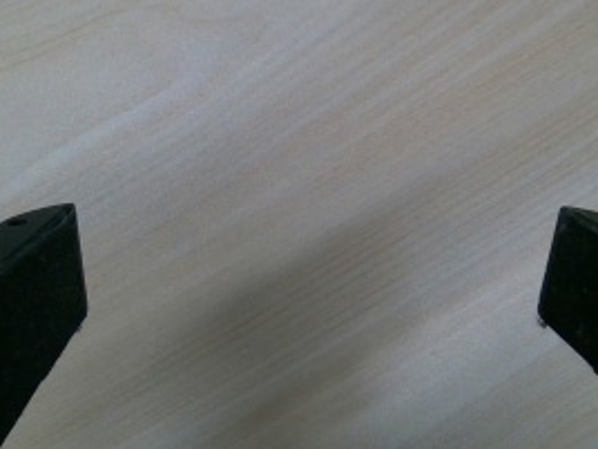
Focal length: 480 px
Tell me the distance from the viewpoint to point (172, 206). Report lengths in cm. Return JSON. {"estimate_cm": 13.8}
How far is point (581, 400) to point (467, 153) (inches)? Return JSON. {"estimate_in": 3.1}
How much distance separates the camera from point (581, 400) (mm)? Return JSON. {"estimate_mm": 140}
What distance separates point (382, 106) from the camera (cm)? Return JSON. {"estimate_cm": 14.5}
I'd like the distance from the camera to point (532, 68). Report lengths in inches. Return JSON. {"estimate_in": 5.8}
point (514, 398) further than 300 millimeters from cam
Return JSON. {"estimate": false}
